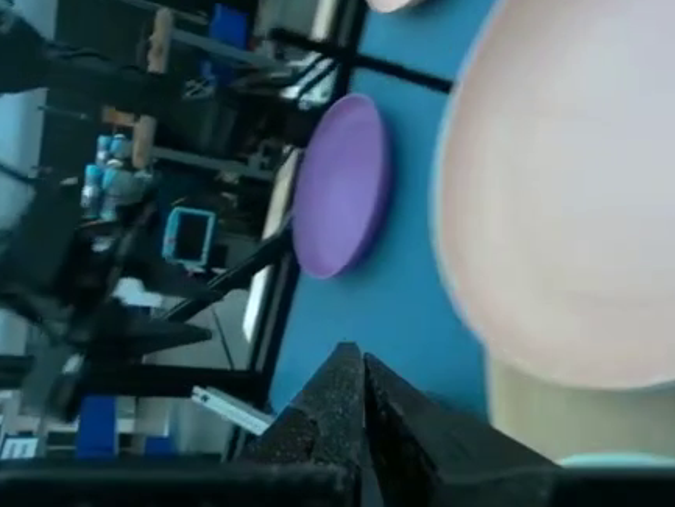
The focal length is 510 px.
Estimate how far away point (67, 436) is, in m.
3.554
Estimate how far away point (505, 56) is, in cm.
25.5
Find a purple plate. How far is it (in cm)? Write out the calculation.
Pixel: (342, 180)
Opposite edges: (316, 277), (367, 97)
Apparent size = sqrt((367 - 316)**2 + (277 - 97)**2) = 187 px
Physical size ~ 19.0 cm
Depth = focal length * physical size / apparent size = 510 * 19.0 / 187 = 51.8 cm
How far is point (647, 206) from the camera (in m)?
0.195
